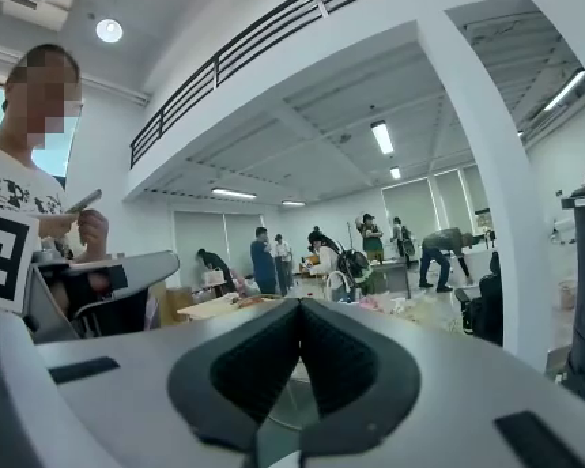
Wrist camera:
<question>please estimate depth for the spot at pixel (x=404, y=63)
Measure in m. Round it. Just the number.</question>
<answer>1.5</answer>
<question>Can you tell if the spot at pixel (x=265, y=23) is more than 0.8 meters away from the camera? Write 1 for yes and 0 for no.</question>
<answer>1</answer>
<question>between the spot at pixel (x=308, y=131) and the spot at pixel (x=340, y=211) which is further from camera</question>
<answer>spot at pixel (x=340, y=211)</answer>
